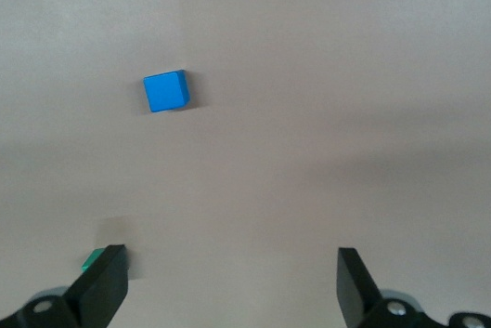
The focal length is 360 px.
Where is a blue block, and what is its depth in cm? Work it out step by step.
Pixel: (167, 91)
Endpoints: (147, 95), (187, 87)
Size in pixels = √((187 − 147)² + (95 − 87)²) = 41 px
Real size ≈ 5.6 cm
Depth = focal length × real size / size in pixels = 360 × 5.6 / 41 = 49.2 cm
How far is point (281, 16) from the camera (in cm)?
52.2
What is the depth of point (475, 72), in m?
0.55
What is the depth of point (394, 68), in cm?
54.2
